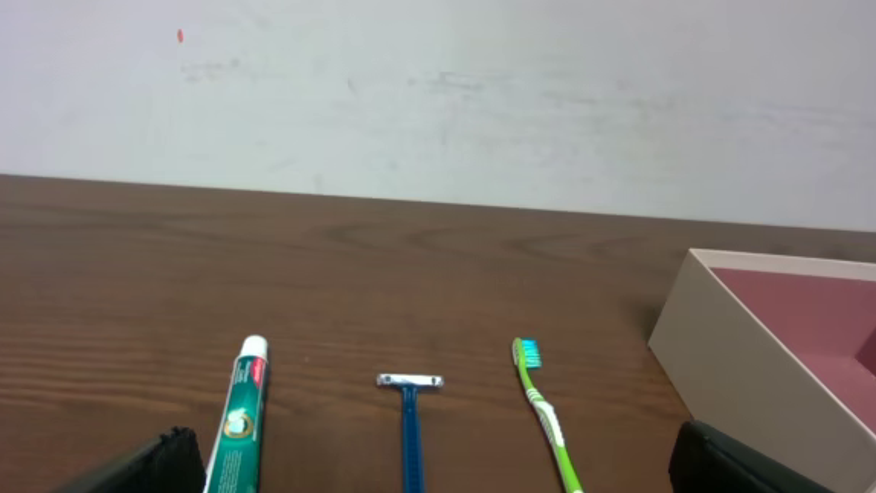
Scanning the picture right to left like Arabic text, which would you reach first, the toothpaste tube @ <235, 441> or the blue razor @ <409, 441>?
the blue razor

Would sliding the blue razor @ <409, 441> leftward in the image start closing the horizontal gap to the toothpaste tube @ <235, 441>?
yes

